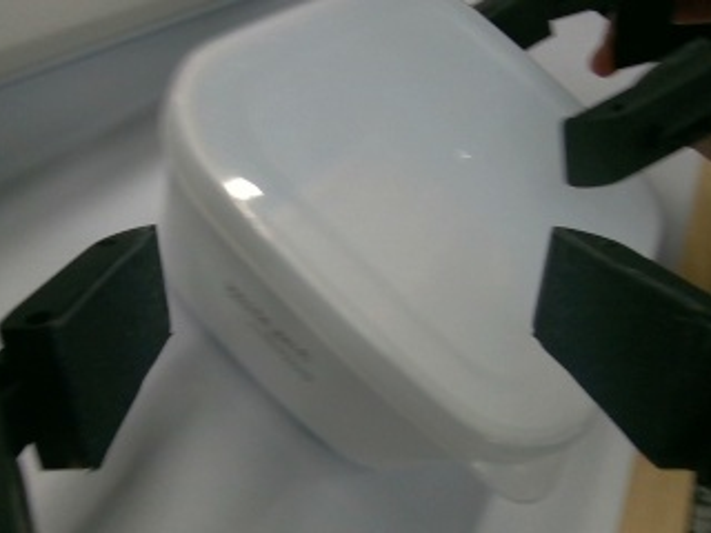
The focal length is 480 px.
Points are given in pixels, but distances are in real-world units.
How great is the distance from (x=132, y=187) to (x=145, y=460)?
0.285ft

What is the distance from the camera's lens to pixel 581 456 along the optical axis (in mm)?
179

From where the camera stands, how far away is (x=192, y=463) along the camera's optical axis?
12.3 cm

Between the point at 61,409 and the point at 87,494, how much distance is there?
0.193 ft

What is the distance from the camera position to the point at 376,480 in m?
0.142

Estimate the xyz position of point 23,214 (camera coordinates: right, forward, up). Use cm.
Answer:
(-9.9, 13.6, 1.6)

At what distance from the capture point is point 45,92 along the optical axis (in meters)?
0.159

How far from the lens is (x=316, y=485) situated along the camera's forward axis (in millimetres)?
134

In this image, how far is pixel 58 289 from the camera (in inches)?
2.79

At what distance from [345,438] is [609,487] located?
0.353 feet

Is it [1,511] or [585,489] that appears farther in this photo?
[585,489]

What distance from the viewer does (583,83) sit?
1.110 ft

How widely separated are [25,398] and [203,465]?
6.8 cm

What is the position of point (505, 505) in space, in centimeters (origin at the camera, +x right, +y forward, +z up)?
(4.7, 15.6, -7.6)

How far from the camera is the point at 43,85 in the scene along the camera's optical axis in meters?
0.160

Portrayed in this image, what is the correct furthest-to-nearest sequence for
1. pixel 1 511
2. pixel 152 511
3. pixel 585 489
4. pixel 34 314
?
pixel 585 489, pixel 152 511, pixel 34 314, pixel 1 511
